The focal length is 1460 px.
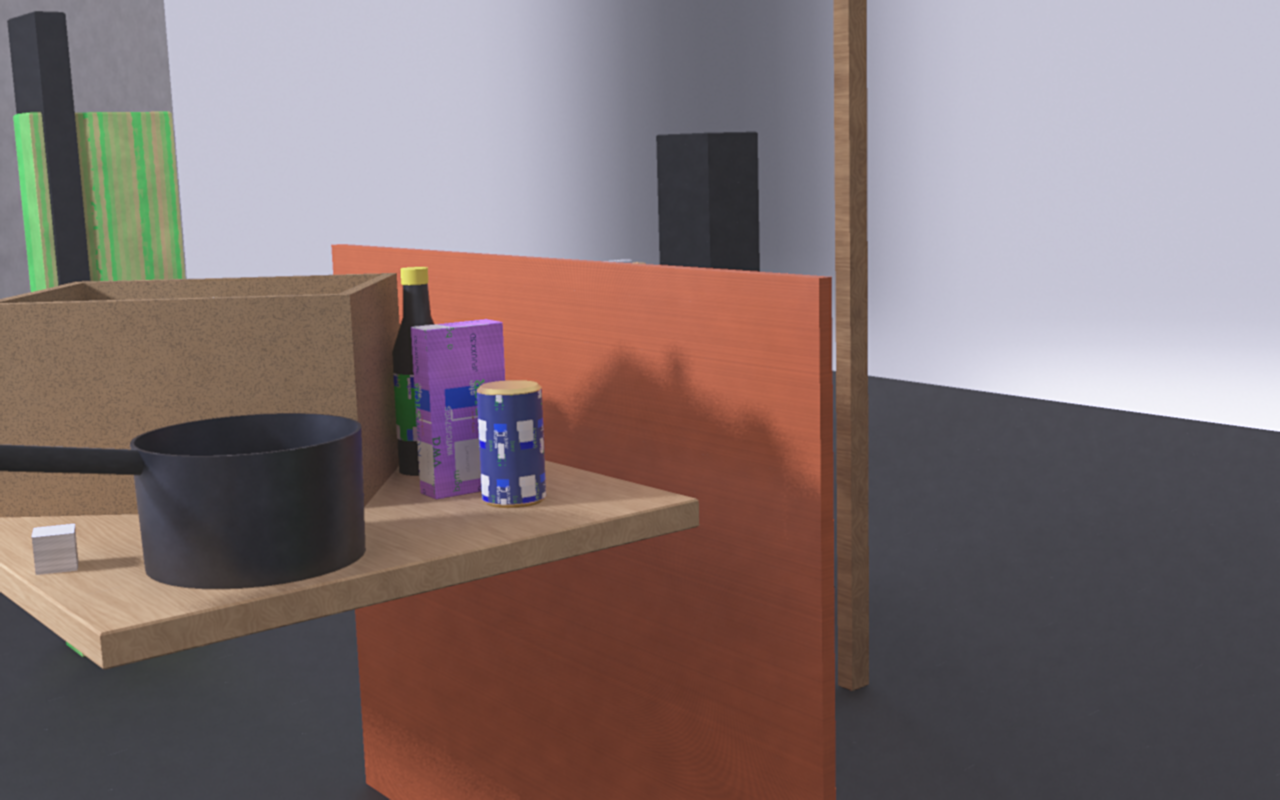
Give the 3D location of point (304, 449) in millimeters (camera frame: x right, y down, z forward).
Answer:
(-283, 42, 1232)

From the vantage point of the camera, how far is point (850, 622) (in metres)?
2.92

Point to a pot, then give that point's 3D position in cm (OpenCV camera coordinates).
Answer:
(234, 496), at (-33.7, 8.0, 121.3)

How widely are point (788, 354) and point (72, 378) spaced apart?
2.459 feet

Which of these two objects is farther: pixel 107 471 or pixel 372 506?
pixel 372 506

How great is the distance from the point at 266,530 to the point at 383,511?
10.32 inches

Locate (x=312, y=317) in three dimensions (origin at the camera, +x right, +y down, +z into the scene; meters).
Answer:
(-0.328, -0.083, 1.463)

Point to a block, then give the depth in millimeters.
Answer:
(55, 549), 1291 millimeters

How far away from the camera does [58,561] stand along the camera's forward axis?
1293 millimetres

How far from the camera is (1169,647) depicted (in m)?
3.14

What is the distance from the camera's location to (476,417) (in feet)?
5.05

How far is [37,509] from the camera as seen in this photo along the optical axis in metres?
1.50

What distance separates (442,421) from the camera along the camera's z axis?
59.76 inches

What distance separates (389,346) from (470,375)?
0.562 feet

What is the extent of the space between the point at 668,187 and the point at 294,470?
10.091 feet

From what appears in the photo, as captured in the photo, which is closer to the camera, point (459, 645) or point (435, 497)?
point (435, 497)

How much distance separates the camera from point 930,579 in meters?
3.68

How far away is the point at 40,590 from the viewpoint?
124.2cm

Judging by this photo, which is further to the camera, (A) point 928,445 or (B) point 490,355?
(A) point 928,445
